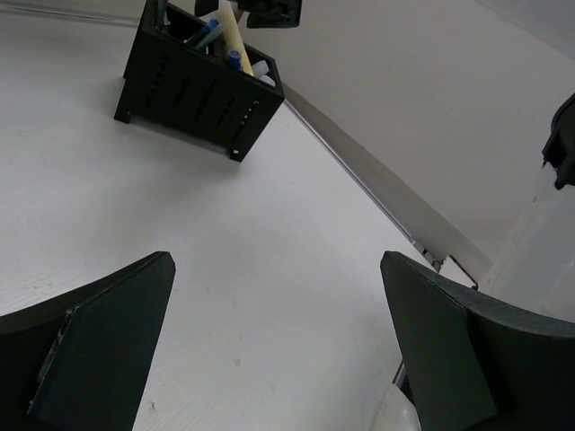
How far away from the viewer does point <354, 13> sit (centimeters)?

Somewhere near 70.5 cm.

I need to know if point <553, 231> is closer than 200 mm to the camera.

No.

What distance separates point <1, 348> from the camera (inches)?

Maybe 2.4 in.

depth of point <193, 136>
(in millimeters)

About 503 mm from the camera.

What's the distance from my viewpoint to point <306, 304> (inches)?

Roughly 17.9 in.

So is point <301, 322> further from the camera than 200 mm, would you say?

Yes.

